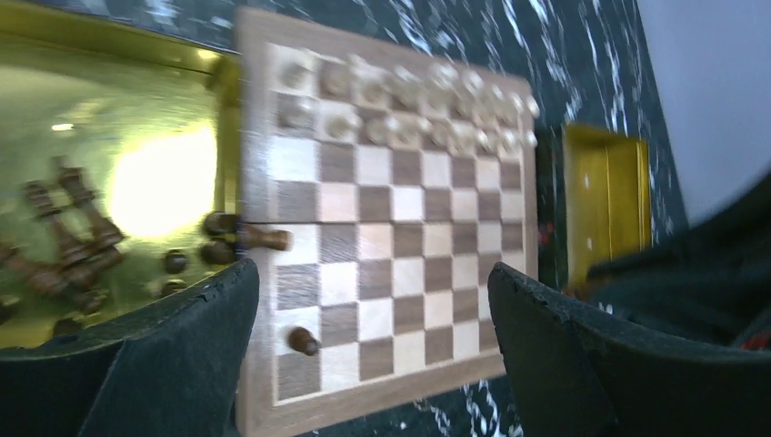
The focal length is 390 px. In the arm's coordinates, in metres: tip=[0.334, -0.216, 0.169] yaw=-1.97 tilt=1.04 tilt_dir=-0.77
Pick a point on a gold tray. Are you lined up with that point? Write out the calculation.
Gold tray: at (121, 93)
Spot straight below the gripper: (271, 258)
Gap right in the picture ≈ -0.087 m
Gap up in the picture ≈ 0.099 m
Picture right, in the arm's axes = (cos(yaw), sin(yaw)) = (cos(-1.97), sin(-1.97)) = (-0.389, -0.921)
Picture up, in the arm's axes = (-sin(yaw), cos(yaw)) = (0.921, -0.389)
Move = gap right × picture right + gap up × picture up = -0.087 × (-0.389, -0.921) + 0.099 × (0.921, -0.389) = (0.125, 0.042) m
Goal = tip + move = (0.334, -0.216) + (0.125, 0.042) = (0.459, -0.174) m
Length of the move = √(0.125² + 0.042²) = 0.132 m
Lined up (within 0.02 m)? 0.132 ≥ 0.02, so no
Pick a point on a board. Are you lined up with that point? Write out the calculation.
Board: at (389, 138)
Spot straight below the gripper: (271, 258)
Gap right in the picture ≈ 0.091 m
Gap up in the picture ≈ 0.091 m
Picture right, in the arm's axes = (cos(yaw), sin(yaw)) = (cos(-1.97), sin(-1.97)) = (-0.389, -0.921)
Picture up, in the arm's axes = (-sin(yaw), cos(yaw)) = (0.921, -0.389)
Move = gap right × picture right + gap up × picture up = 0.091 × (-0.389, -0.921) + 0.091 × (0.921, -0.389) = (0.048, -0.119) m
Goal = tip + move = (0.334, -0.216) + (0.048, -0.119) = (0.382, -0.335) m
Length of the move = √(0.048² + (-0.119)²) = 0.128 m
Lined up (within 0.02 m)? 0.128 ≥ 0.02, so no
